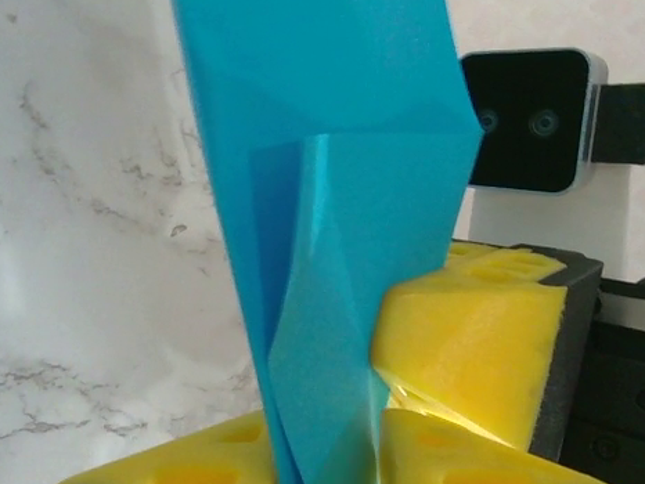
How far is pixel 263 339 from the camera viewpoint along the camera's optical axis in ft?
0.23

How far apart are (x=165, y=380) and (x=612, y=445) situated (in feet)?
0.73

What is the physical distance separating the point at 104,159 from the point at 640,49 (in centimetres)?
62.5

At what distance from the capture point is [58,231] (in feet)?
0.77

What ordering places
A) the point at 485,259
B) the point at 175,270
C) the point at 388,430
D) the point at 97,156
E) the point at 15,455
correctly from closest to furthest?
the point at 388,430
the point at 485,259
the point at 15,455
the point at 97,156
the point at 175,270

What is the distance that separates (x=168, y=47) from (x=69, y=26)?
0.226 feet

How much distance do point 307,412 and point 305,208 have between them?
0.092ft

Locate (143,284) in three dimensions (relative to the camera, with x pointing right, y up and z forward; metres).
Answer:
(-0.092, -0.022, 0.280)

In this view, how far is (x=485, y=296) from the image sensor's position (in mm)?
99

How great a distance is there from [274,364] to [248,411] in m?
0.32

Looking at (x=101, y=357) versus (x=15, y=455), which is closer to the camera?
(x=15, y=455)

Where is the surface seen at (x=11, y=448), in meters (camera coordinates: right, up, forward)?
(-0.121, -0.080, 0.207)

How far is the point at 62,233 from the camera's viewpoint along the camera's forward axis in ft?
0.77

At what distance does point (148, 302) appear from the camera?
0.927 ft

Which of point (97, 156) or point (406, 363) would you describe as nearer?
point (406, 363)

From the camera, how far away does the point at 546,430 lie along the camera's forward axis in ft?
0.36

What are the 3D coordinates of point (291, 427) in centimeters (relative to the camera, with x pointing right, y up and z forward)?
(-0.4, -2.4, 6.9)

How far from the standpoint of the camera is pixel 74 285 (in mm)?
239

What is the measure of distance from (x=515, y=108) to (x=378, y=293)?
0.10 meters

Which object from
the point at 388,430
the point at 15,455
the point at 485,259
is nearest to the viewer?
the point at 388,430

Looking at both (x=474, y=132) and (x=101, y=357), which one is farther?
(x=101, y=357)

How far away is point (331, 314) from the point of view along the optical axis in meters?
0.08

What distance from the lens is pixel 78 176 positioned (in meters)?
0.24
